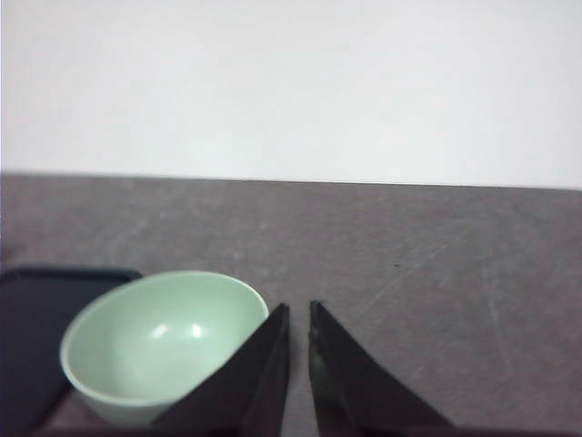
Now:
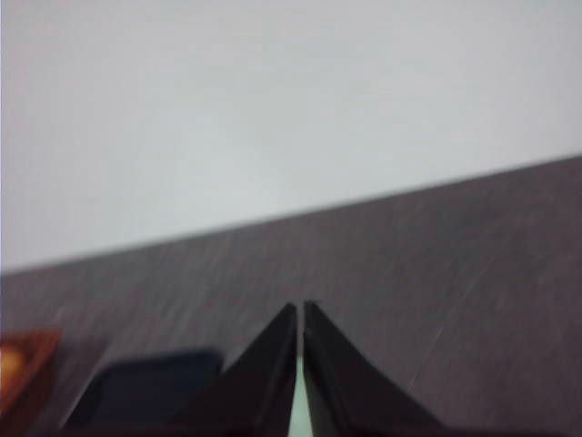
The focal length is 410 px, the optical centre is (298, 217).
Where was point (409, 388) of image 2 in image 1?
hidden
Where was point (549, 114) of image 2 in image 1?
[520, 138]
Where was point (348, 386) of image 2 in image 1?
on the gripper
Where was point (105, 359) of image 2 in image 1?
[13, 262]
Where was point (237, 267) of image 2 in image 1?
[185, 211]
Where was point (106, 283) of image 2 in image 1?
[37, 199]
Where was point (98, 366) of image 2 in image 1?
[4, 267]
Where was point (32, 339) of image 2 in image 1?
out of view
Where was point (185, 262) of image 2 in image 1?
[130, 197]
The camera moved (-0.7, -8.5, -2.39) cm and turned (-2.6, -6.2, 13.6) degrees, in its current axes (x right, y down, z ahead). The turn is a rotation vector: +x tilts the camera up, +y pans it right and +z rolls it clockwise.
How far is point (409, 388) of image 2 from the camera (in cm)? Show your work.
In image 1: hidden, so can't triangulate
Estimated depth ≈ 38.3 cm
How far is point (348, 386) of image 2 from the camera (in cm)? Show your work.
In image 1: it moves with the camera, so can't triangulate
Estimated depth ≈ 7.8 cm
